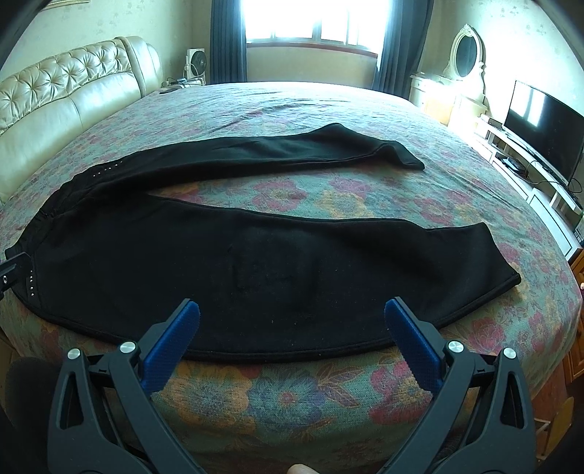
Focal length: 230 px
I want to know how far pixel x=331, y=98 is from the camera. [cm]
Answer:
88.8 centimetres.
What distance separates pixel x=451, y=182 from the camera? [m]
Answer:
0.400 metres.
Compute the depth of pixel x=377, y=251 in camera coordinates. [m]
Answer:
0.240 metres.
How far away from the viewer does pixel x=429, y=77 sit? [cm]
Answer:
194.7 centimetres.
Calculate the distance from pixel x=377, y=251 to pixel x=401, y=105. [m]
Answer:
1.237 metres.
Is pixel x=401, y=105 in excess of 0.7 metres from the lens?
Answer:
Yes.
